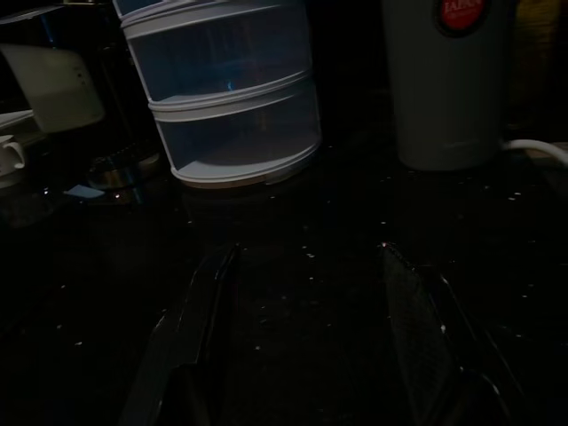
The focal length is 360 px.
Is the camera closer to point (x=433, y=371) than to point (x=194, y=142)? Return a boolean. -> True
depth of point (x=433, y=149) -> 0.385 m.
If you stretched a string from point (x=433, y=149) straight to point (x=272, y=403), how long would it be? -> 0.305 m.
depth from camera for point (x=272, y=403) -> 0.205 m.
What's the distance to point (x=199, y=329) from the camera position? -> 0.069 m.
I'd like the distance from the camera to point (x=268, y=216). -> 0.392 m.
